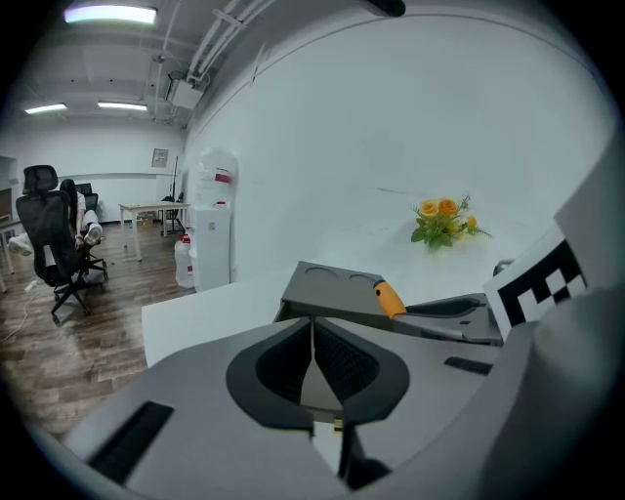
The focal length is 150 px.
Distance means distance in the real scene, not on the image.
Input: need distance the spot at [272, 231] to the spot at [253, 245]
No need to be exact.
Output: about 24 centimeters
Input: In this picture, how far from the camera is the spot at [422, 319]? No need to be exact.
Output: about 11 centimeters
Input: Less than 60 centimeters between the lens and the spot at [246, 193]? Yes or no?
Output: no
